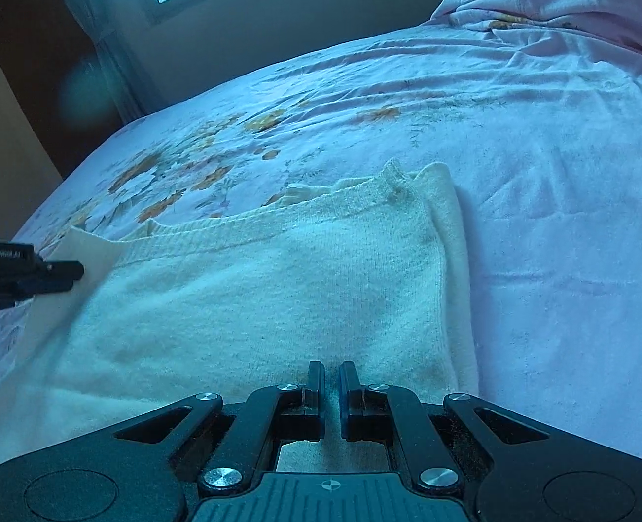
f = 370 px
### Camera distance of the spot at pixel (448, 354)? Tell me briefly.
Roughly 5.0 inches from the viewpoint.

### Which is the closer of the two, the spot at pixel (482, 324) or the spot at pixel (304, 172)? Answer in a sentence.
The spot at pixel (482, 324) is closer to the camera.

### The spot at pixel (233, 100) and the spot at pixel (591, 84): which of them is farther from the lens? Answer in a sentence.
I'd go with the spot at pixel (233, 100).

